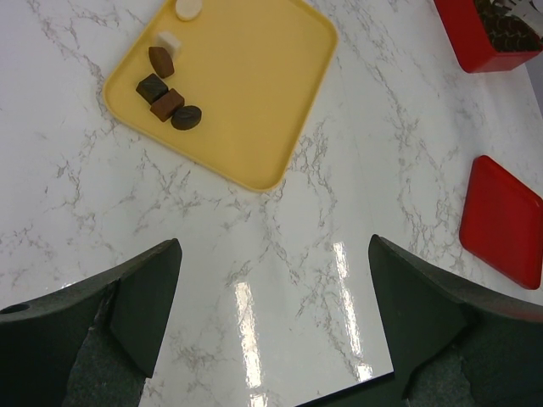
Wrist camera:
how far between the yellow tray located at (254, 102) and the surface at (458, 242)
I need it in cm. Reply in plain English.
Straight-line distance, the yellow tray located at (254, 102) to the surface at (458, 242): 37.9 centimetres.
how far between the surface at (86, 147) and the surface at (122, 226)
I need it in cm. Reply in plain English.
Straight-line distance, the surface at (86, 147) to the surface at (122, 226): 9.1 centimetres.
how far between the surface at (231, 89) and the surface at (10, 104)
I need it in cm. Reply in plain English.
Straight-line distance, the surface at (231, 89) to the surface at (10, 104): 23.0 centimetres.
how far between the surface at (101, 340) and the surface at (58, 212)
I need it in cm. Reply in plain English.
Straight-line distance, the surface at (101, 340) to the surface at (58, 212): 28.3 centimetres.
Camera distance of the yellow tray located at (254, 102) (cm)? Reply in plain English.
The distance from the camera to the yellow tray located at (254, 102) is 42.7 centimetres.
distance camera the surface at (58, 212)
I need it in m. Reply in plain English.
From the lens, the surface at (58, 212) is about 0.315 metres away.
